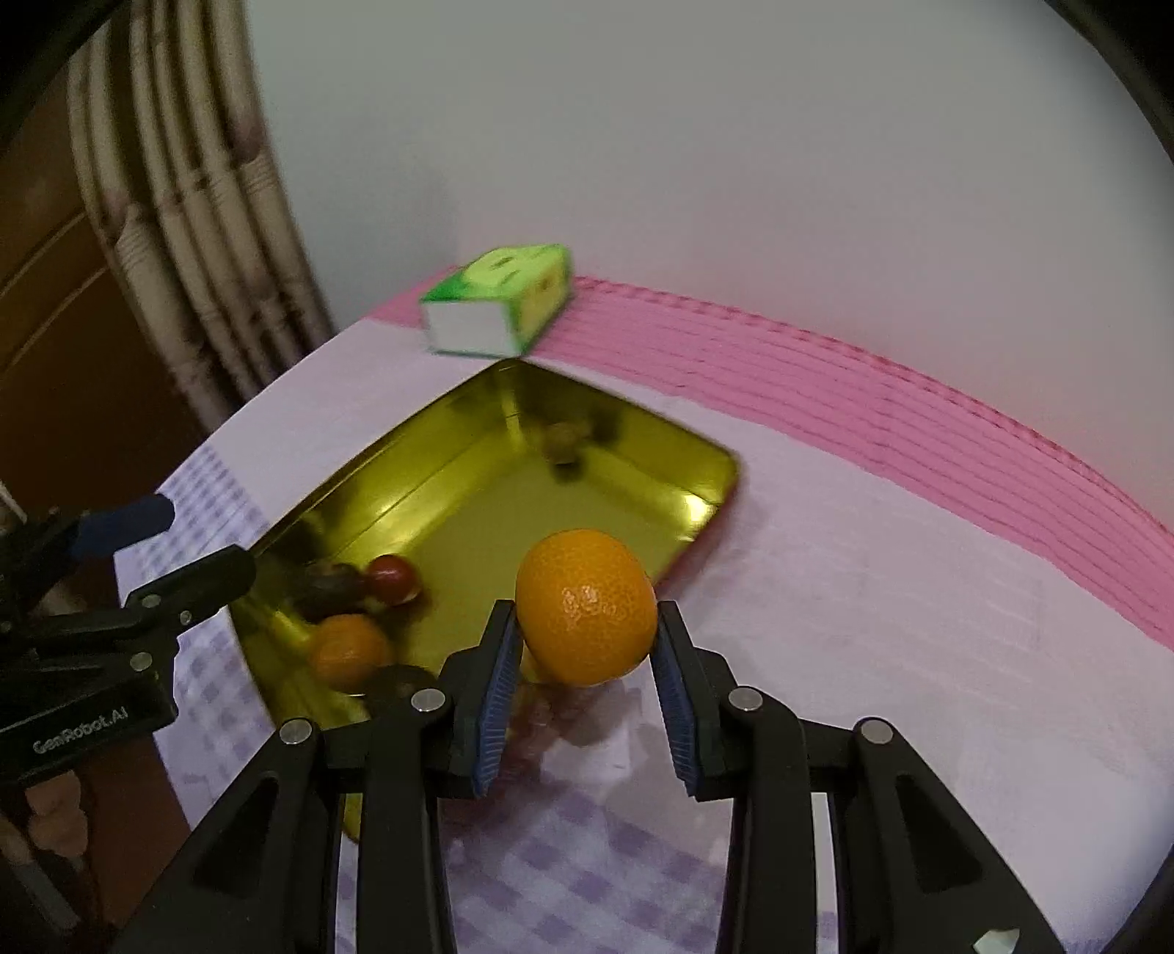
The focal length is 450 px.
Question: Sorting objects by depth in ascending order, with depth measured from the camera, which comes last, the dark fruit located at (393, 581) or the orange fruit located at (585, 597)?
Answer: The dark fruit.

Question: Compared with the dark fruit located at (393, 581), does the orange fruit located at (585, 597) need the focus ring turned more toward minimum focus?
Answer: Yes.

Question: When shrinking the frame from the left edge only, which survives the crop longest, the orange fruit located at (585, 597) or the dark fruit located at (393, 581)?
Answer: The orange fruit.

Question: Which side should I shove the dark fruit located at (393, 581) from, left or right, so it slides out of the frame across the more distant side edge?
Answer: Left.

